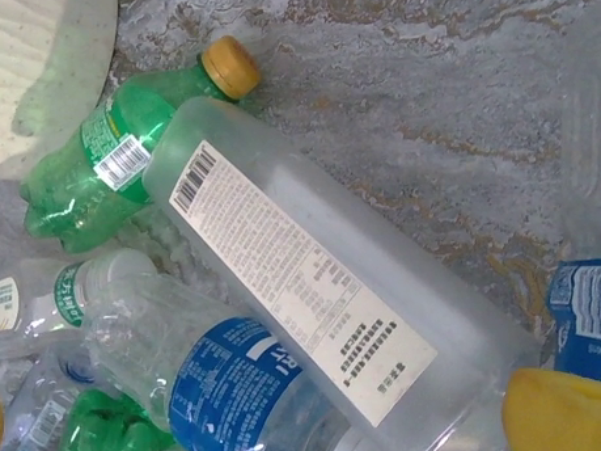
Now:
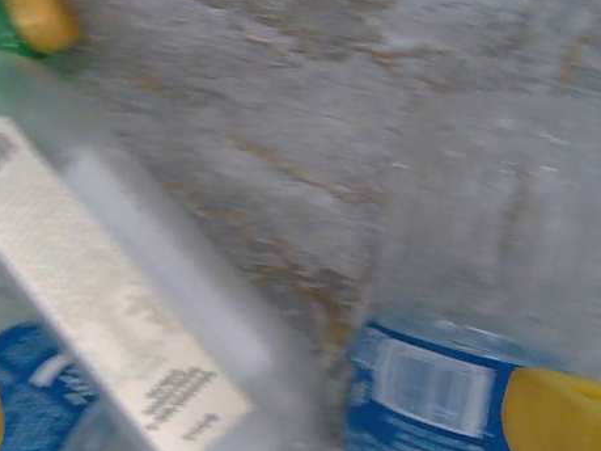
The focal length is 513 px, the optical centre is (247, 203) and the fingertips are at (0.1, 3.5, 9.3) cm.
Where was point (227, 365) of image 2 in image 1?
[407, 314]
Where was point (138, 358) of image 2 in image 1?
[326, 319]
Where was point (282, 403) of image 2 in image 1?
[469, 348]
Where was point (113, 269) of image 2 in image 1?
[296, 243]
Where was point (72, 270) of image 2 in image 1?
[265, 250]
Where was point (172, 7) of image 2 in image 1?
[331, 35]
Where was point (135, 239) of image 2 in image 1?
[313, 215]
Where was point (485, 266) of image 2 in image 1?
out of view
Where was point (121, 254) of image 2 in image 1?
[301, 229]
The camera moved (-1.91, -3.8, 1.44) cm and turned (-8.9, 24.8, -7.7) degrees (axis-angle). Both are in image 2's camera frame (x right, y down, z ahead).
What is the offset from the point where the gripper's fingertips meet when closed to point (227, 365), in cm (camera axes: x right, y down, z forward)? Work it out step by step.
In image 1: (407, 314)
Lens distortion: small
With the camera's turn undone = (407, 314) rotated by (8.9, -24.8, 7.7) degrees = (169, 234)
Shift in y = 234 − 365 = -131 px
Pixels from centre = 234 − 203 = 31 px
Depth = (focal length × move down − pixels from centre × move ahead) / shift = (513 × (-3.8) − 31 × 1.44) / (-131) = (-1949.4 − 44.64) / (-131) = -1994.04 / (-131) = 15.2 cm
Right of the camera = (x − centre x) × depth / focal length = (227 − 247) × 15.2 / 513 = -0.6 cm
Down from the camera = (y − centre y) × depth / focal length = (365 − 203) × 15.2 / 513 = 4.8 cm
From the fingertips = (right, down, depth) − fingertips = (-0.6, 4.8, 15.2) − (0.1, 3.5, 9.3) = (-0.7, 1.3, 5.9) cm
Between the fingers? no
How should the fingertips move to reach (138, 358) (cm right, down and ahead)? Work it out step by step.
In image 1: (326, 319)
Lens distortion: small
With the camera's turn undone = (326, 319) rotated by (8.9, -24.8, 7.7) degrees = (89, 233)
Shift in y = 233 − 358 = -125 px
Pixels from centre = 233 − 203 = 30 px
Depth = (focal length × move down − pixels from centre × move ahead) / shift = (513 × (-3.8) − 30 × 1.44) / (-125) = (-1949.4 − 43.2) / (-125) = -1992.6 / (-125) = 15.9 cm
Right of the camera = (x − centre x) × depth / focal length = (138 − 247) × 15.9 / 513 = -3.4 cm
Down from the camera = (y − centre y) × depth / focal length = (358 − 203) × 15.9 / 513 = 4.8 cm
From the fingertips = (right, down, depth) − fingertips = (-3.4, 4.8, 15.9) − (0.1, 3.5, 9.3) = (-3.5, 1.3, 6.6) cm
Between the fingers? no
